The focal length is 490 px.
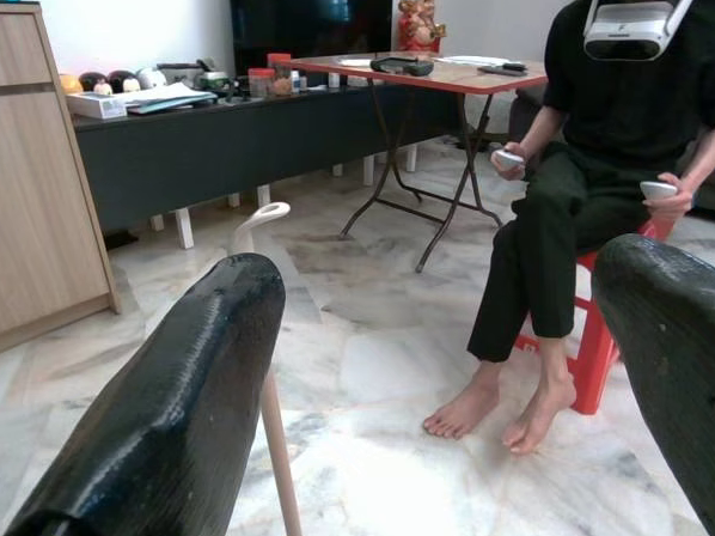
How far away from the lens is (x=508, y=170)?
3.753ft

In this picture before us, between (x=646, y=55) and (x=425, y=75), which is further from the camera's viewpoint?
(x=425, y=75)

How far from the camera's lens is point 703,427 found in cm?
7.3

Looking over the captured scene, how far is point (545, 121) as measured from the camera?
1.229 metres

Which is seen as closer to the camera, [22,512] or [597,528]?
[22,512]

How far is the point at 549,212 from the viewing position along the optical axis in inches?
37.42

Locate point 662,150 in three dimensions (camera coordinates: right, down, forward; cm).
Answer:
(68.0, -26.2, 105.0)

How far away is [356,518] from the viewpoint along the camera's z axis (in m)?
0.953

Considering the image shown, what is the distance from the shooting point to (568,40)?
1.068 meters

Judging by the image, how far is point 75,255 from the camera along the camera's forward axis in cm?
136.7

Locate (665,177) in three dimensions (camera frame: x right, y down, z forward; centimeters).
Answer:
(61.5, -18.0, 94.4)

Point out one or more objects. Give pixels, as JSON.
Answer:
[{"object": "person", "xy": [606, 159]}]

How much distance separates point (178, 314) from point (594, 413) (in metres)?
1.337

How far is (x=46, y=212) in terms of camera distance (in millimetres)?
1275

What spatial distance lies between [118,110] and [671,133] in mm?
1535

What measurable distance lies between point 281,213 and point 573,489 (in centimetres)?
97.3

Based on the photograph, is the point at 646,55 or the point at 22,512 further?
the point at 646,55
